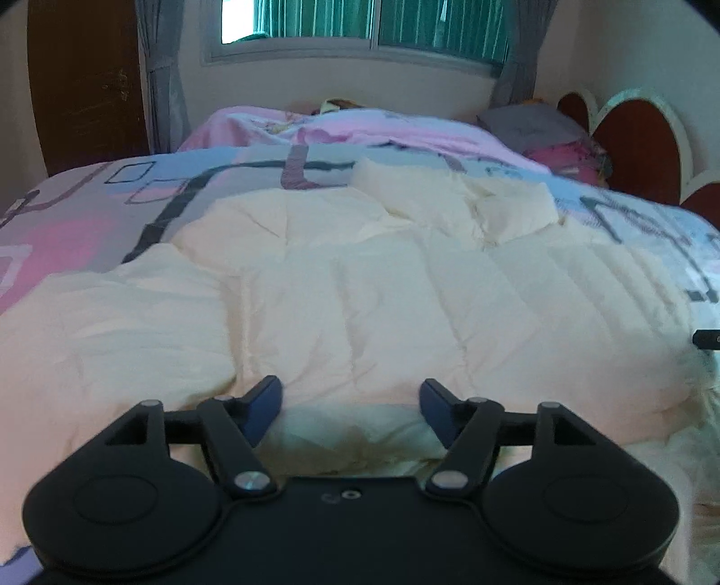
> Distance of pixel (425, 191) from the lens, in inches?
12.2
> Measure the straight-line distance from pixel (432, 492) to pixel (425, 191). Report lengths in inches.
11.8
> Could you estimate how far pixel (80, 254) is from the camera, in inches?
9.7
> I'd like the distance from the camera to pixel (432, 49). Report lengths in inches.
55.5
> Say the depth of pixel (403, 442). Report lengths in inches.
5.6
